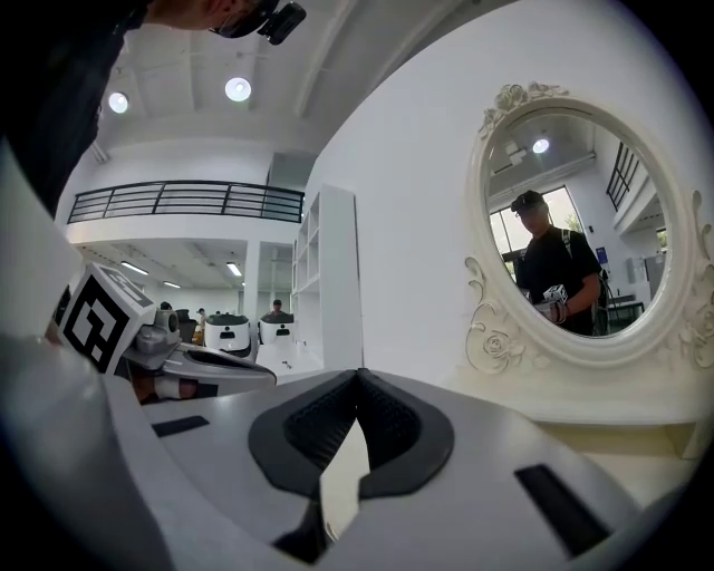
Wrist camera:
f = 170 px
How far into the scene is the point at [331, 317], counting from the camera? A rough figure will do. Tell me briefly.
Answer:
Somewhere near 88 cm.
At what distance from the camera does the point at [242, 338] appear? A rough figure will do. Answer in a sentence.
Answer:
Its depth is about 164 cm.
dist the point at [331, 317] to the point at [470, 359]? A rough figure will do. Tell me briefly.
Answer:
Approximately 67 cm.
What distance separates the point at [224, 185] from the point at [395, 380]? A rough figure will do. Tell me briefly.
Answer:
~405 cm
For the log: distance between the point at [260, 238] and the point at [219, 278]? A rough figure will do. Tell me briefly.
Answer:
Estimated: 273 cm.
